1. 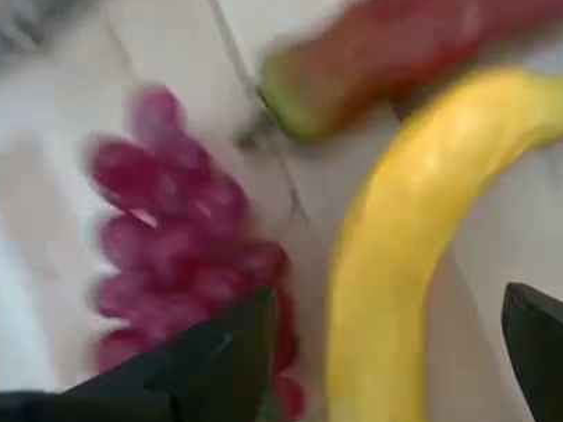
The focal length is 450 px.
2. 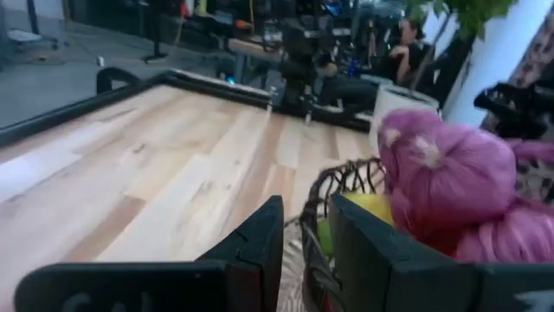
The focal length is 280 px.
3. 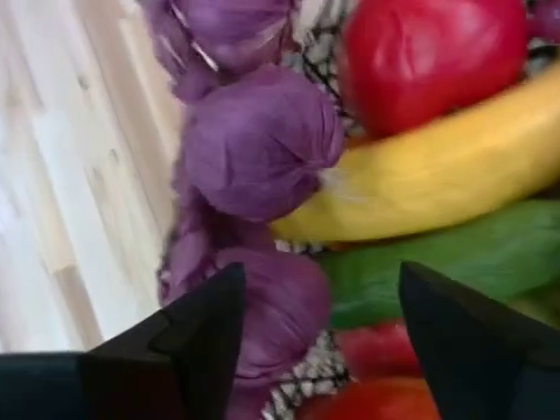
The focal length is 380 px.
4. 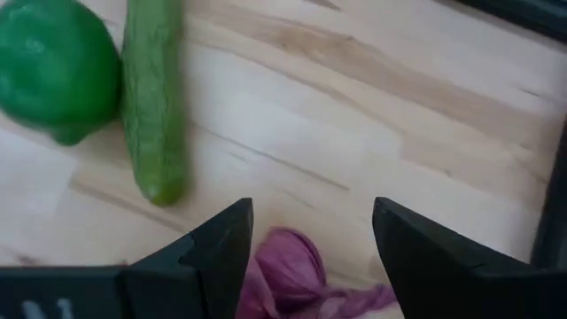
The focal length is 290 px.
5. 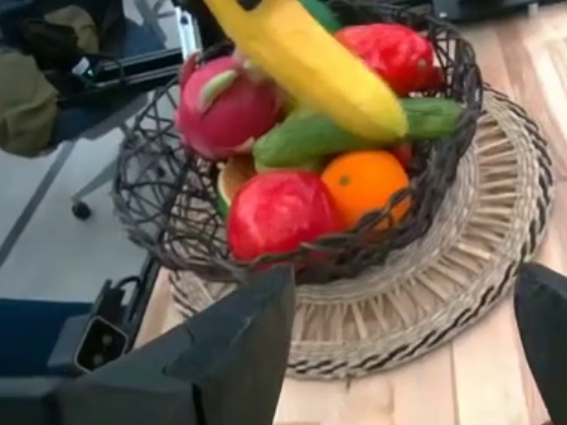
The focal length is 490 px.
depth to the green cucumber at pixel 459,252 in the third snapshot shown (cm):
14.2
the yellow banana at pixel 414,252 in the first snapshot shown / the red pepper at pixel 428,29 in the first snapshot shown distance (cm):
6.3
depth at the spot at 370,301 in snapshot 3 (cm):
15.7
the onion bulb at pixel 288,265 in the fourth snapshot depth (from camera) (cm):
16.8
